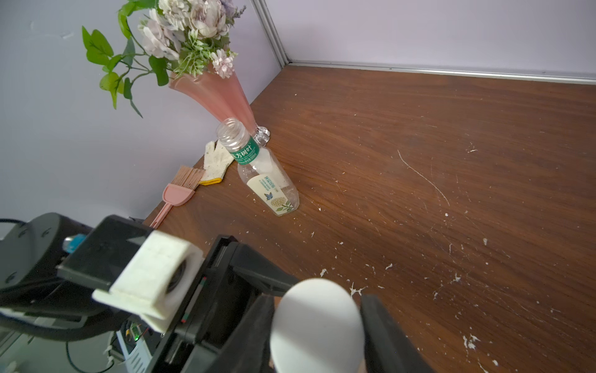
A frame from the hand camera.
Prompt: need to line up on the pink vase at (216,92), how much each way
In cm, please. Return JSON. Positive means right and up.
Response: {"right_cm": -19.2, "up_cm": 6.1}

Prompt: What forward advance puts the fingertips level with the bottle at (261,172)? In cm, please. Return JSON.
Response: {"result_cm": 25.3}

Prompt: The bottle at (261,172), left of the hand or right of it? Return JSON.
Response: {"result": "left"}

Prompt: Report the distance the pink vase at (216,92) lies ahead of the fingertips along the gripper's heading. In cm, please. Return JSON.
Response: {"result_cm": 39.8}

